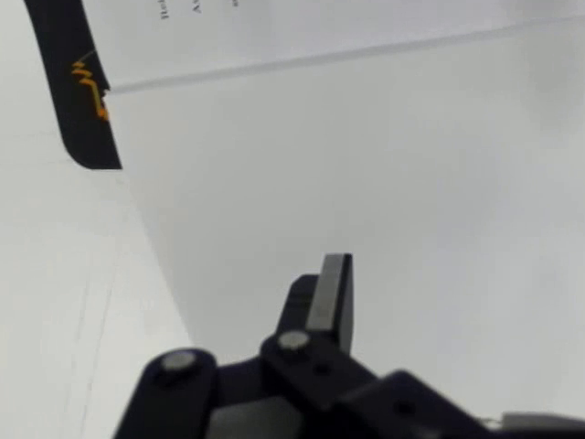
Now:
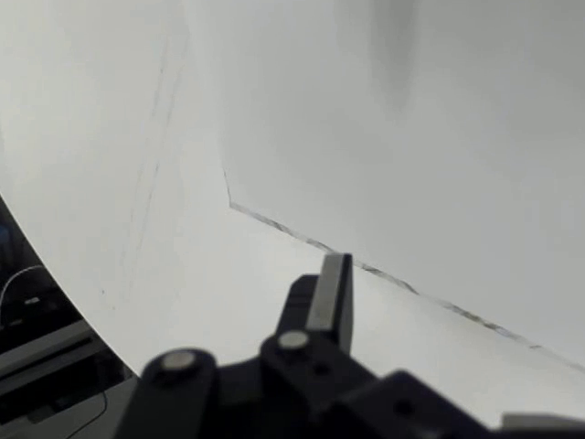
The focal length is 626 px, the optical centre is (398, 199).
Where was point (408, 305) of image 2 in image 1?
hidden
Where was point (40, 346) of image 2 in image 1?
out of view
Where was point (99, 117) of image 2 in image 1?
out of view
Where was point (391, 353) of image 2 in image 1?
out of view
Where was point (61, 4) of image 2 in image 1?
out of view
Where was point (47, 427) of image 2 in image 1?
out of view
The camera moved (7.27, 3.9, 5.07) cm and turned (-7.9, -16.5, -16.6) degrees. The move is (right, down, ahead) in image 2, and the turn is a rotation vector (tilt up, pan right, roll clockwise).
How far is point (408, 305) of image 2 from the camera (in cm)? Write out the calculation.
Same point in image 1: hidden, so can't triangulate
Estimated depth ≈ 30.4 cm
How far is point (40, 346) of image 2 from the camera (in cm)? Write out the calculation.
Same point in image 1: out of view, so can't triangulate
Estimated depth ≈ 289.9 cm
